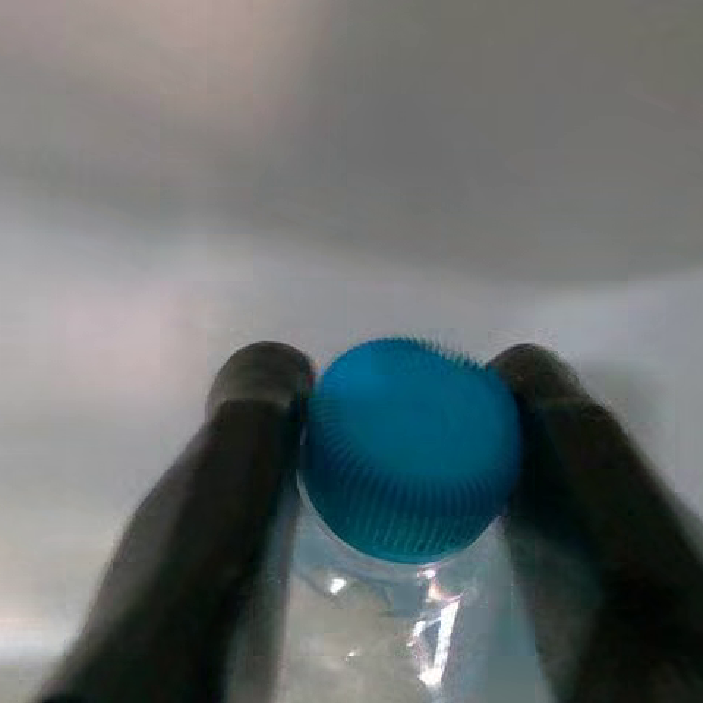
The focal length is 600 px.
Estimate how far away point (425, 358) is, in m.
0.086
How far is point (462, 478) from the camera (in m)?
0.075
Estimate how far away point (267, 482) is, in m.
0.066
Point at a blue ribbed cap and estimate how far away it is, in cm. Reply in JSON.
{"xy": [410, 469], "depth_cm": 7.5}
